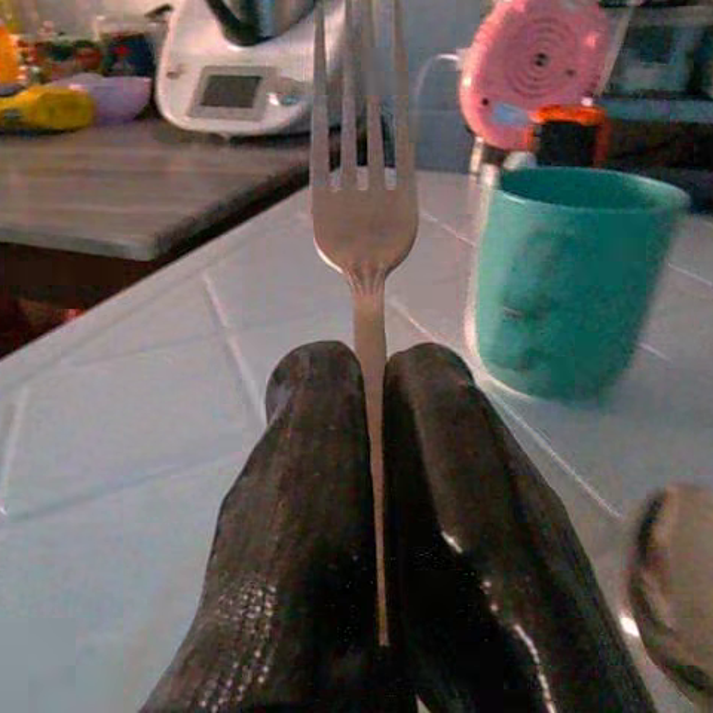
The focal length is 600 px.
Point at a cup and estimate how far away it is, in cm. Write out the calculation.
Location: (575, 238)
Opposite edges: (479, 262), (650, 300)
Size in the image = √((650 − 479)² + (300 − 262)²) = 175 px
Physical size ≈ 6.9 cm
Depth = focal length × physical size / size in the image = 600 × 6.9 / 175 = 23.7 cm
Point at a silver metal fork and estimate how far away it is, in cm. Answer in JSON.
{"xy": [364, 229], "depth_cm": 12.5}
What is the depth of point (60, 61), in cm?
107.0
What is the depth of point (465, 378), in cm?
8.4
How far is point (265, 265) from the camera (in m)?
0.43
